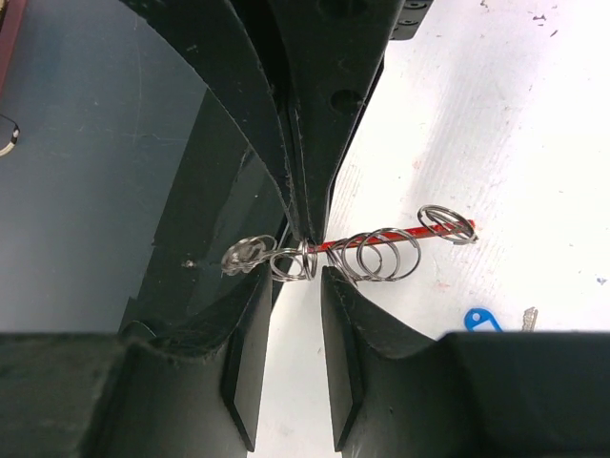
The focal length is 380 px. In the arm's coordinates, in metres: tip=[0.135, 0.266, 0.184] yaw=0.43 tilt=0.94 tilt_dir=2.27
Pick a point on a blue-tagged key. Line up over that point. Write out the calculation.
Blue-tagged key: at (479, 319)
Going straight down, the gripper lands at: (373, 253)
Gap right in the picture ≈ 0.083 m
Gap up in the picture ≈ -0.050 m
Picture right, in the arm's axes = (cos(yaw), sin(yaw)) = (cos(0.43), sin(0.43)) = (0.909, 0.417)
Picture up, in the arm's axes = (-sin(yaw), cos(yaw)) = (-0.417, 0.909)
Move = gap right × picture right + gap up × picture up = 0.083 × (0.909, 0.417) + (-0.050) × (-0.417, 0.909) = (0.096, -0.011) m
Target = tip + move = (0.135, 0.266) + (0.096, -0.011) = (0.231, 0.255) m
Distance to move = √(0.096² + (-0.011)²) = 0.097 m
Lined up already (within 0.02 m)? 0.097 ≥ 0.02, so no
